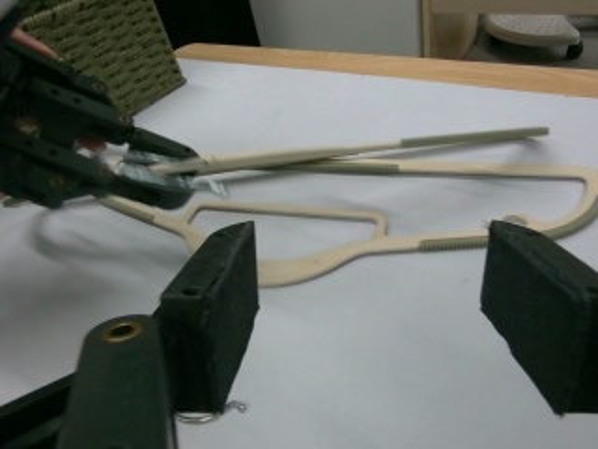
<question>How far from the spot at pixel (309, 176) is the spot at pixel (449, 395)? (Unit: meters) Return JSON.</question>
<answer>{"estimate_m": 0.194}</answer>
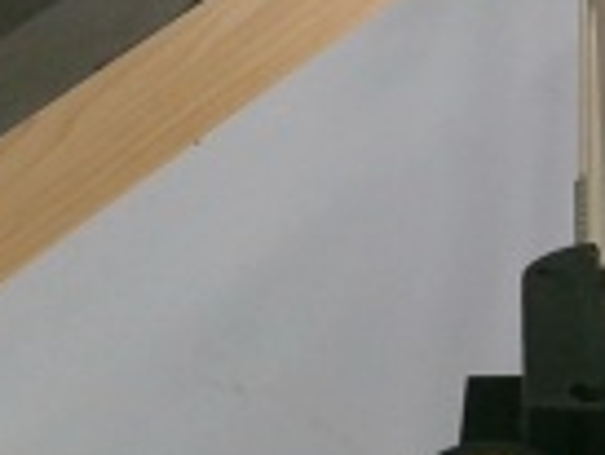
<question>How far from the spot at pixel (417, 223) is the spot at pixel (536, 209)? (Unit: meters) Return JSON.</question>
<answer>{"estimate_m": 0.038}</answer>
